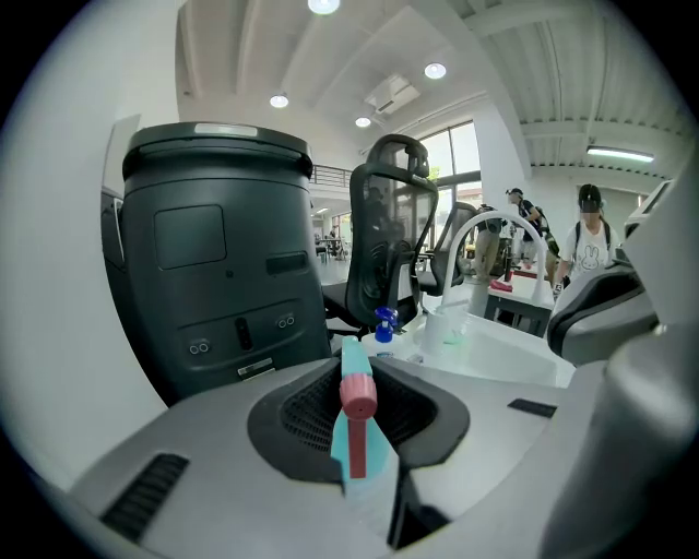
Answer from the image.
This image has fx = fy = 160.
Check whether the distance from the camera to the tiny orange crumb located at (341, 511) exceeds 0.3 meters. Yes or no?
I can't spot any tiny orange crumb.
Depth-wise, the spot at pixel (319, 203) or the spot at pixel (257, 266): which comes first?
the spot at pixel (257, 266)
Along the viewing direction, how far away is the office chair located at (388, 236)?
0.666 meters
